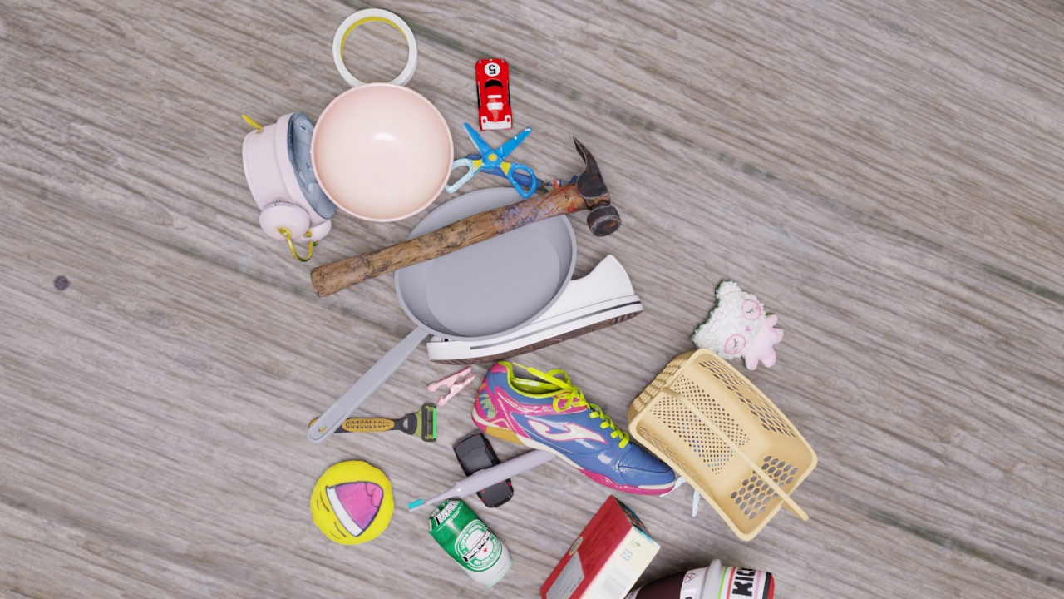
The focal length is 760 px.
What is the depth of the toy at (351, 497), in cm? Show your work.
Opposite edges: (351, 459), (351, 545)
Physical size ≈ 9.6 cm
Apparent size = 545 - 459 = 86 px
Distance = focal length * physical size / apparent size = 760 * 9.6 / 86 = 84.8 cm
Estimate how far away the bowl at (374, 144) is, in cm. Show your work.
Opposite edges: (311, 152), (453, 152)
Physical size ≈ 15.6 cm
Apparent size = 453 - 311 = 142 px
Distance = focal length * physical size / apparent size = 760 * 15.6 / 142 = 83.5 cm
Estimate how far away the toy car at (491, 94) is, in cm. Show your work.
Opposite edges: (491, 58), (496, 130)
Physical size ≈ 8.2 cm
Apparent size = sqrt((496 - 491)^2 + (130 - 58)^2) = 72 px
Distance = focal length * physical size / apparent size = 760 * 8.2 / 72 = 86.6 cm
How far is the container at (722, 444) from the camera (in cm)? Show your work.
Opposite edges: (655, 376), (807, 519)
Physical size ≈ 22.4 cm
Apparent size = sqrt((807 - 655)^2 + (519 - 376)^2) = 209 px
Distance = focal length * physical size / apparent size = 760 * 22.4 / 209 = 81.5 cm
